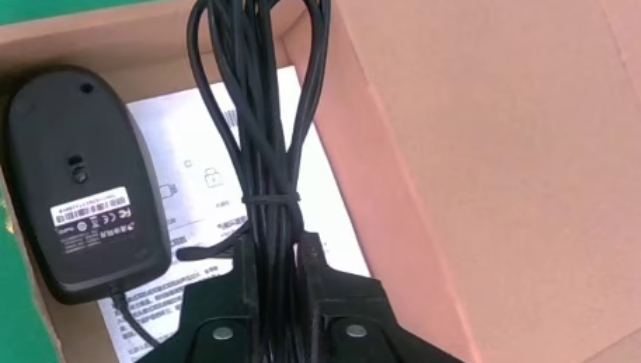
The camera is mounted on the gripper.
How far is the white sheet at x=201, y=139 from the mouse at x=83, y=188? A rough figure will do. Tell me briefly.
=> ~9 centimetres
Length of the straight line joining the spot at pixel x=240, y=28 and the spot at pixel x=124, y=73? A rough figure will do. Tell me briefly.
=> Just about 19 centimetres.
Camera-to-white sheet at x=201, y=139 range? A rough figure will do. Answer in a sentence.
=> It's 32 centimetres away.
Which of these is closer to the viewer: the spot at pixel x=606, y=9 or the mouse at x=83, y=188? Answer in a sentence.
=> That's the mouse at x=83, y=188.
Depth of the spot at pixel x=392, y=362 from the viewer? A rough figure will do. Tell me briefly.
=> Somewhere near 10 centimetres.
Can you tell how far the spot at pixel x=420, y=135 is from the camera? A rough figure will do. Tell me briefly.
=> Maybe 32 centimetres.
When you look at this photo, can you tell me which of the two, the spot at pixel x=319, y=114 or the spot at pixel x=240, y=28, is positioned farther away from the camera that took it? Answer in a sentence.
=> The farther one is the spot at pixel x=319, y=114.
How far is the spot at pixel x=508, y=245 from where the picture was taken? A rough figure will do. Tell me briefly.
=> About 32 centimetres.
